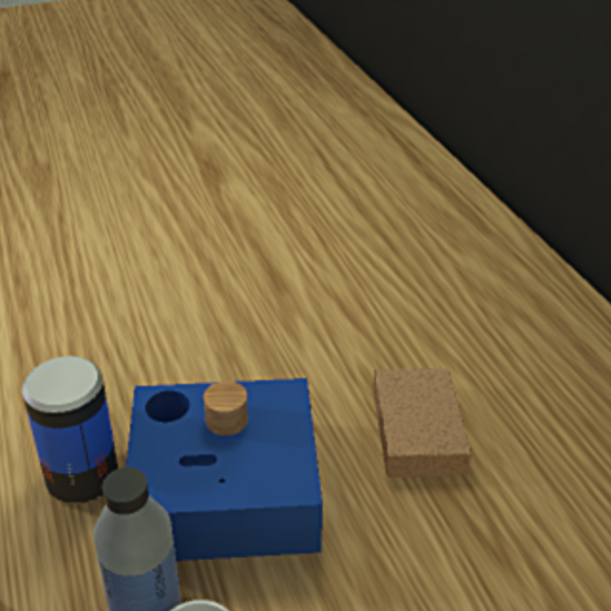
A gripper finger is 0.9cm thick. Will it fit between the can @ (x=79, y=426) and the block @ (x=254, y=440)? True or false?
True

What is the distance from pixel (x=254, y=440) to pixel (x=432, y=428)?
17.0cm

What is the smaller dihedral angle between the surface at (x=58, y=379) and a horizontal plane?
0 degrees

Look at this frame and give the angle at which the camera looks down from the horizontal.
39 degrees

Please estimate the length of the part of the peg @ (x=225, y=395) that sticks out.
2.9cm

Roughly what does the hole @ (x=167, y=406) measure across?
4.0cm

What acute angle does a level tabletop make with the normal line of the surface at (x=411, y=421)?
90 degrees

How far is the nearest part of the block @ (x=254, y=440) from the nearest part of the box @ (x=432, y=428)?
6.7cm

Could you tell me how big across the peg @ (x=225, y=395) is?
3.7cm

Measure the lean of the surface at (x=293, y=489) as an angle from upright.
90 degrees

